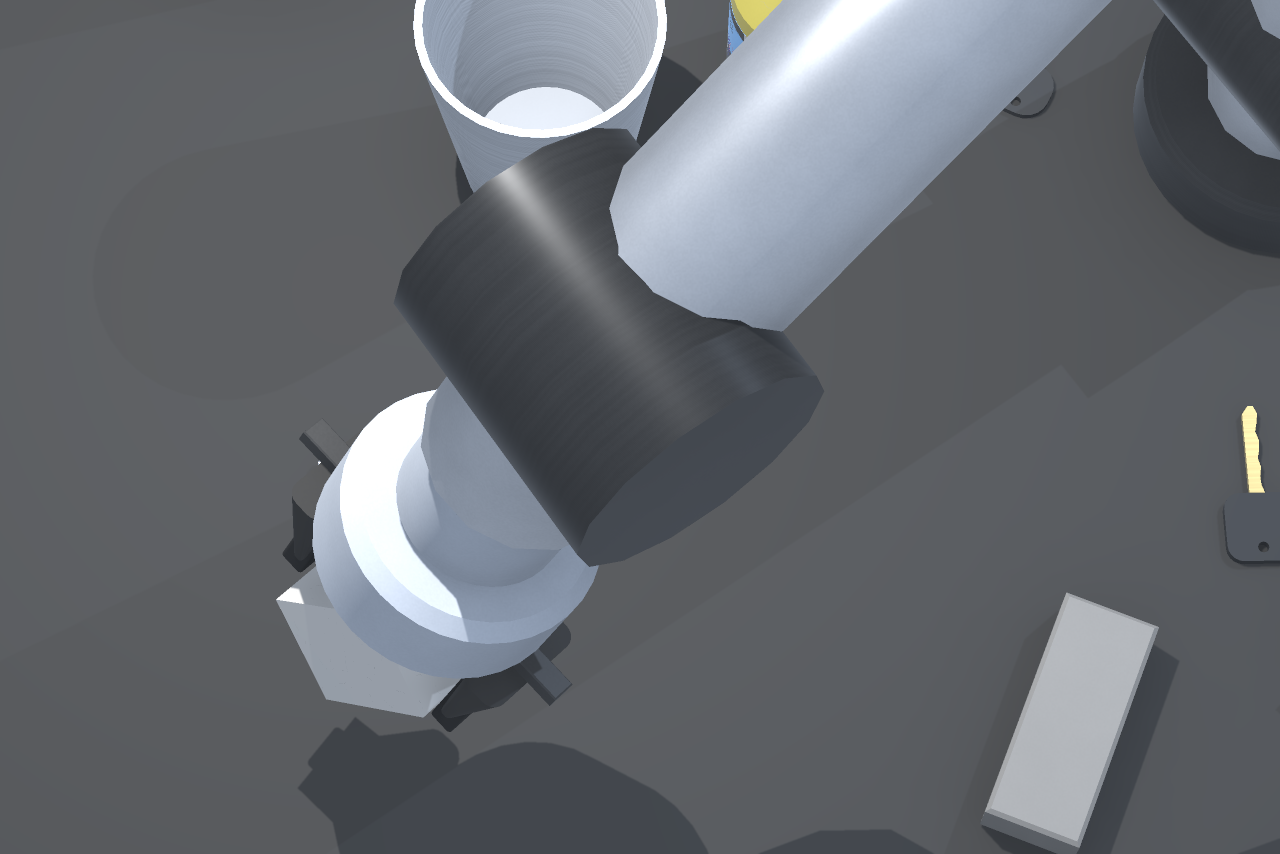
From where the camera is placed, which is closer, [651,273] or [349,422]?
[651,273]

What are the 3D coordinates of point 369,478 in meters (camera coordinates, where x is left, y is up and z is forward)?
(0.081, -0.015, 1.055)

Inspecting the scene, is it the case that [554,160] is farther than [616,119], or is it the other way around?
[616,119]

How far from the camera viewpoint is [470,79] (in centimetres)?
128.4

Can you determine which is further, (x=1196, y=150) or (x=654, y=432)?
(x=1196, y=150)

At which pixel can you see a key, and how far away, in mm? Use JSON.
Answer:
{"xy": [1252, 508], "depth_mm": 1262}

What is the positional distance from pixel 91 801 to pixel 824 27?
1.494 feet

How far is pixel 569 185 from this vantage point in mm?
944

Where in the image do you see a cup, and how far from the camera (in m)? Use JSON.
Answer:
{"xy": [536, 72], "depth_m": 1.308}

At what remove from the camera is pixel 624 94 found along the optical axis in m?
1.285

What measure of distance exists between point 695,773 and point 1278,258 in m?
0.292

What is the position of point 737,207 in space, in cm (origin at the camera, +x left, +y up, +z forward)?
(-2.6, 5.8, 92.5)

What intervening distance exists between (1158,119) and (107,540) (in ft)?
1.345

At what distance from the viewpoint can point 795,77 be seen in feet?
3.017

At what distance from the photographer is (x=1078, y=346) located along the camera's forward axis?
1.287m

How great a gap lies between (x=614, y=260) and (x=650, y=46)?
30.4cm

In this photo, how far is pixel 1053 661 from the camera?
4.017 ft

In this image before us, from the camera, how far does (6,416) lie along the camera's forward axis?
1275 millimetres

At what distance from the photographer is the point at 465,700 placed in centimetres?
110.3
